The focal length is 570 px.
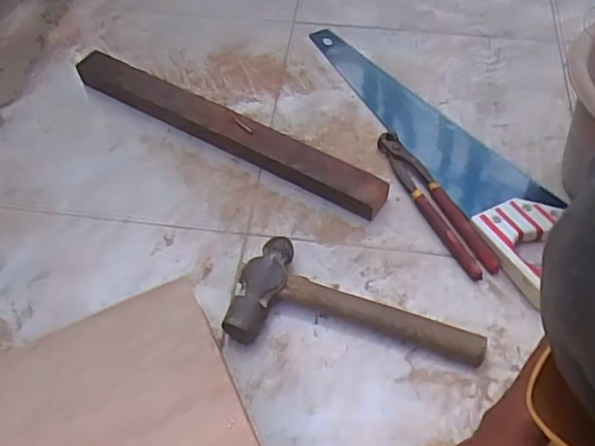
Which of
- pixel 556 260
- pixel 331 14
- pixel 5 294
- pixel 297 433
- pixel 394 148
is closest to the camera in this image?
pixel 556 260

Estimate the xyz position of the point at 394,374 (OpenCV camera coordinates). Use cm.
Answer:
(9.7, 15.1, 56.6)

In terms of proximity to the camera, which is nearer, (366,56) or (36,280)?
(36,280)

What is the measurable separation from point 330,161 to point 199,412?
33.7 centimetres

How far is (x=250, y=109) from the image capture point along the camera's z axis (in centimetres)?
78.2

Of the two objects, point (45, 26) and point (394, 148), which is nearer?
point (394, 148)

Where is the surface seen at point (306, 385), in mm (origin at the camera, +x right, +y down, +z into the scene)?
(9, 160, 561)

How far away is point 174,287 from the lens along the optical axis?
542 mm

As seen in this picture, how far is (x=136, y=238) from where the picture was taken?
65.9 cm

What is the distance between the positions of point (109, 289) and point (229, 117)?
0.259 metres

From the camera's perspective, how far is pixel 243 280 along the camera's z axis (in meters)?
0.598

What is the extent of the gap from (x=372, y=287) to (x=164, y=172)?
0.299m

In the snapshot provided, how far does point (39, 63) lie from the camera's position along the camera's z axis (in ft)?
2.726

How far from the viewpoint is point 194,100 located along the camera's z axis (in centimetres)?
74.5

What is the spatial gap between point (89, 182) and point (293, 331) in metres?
0.326

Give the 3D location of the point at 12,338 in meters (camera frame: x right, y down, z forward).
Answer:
(-0.299, 0.121, 0.596)

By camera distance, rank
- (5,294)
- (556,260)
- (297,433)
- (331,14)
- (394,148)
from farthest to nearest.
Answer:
(331,14) > (394,148) > (5,294) > (297,433) > (556,260)

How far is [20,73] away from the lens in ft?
2.686

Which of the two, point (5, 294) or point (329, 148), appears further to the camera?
point (329, 148)

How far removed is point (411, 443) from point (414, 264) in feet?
0.634

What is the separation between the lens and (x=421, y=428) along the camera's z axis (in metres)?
0.536

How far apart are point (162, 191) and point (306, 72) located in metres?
0.282

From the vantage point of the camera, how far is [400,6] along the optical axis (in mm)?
895
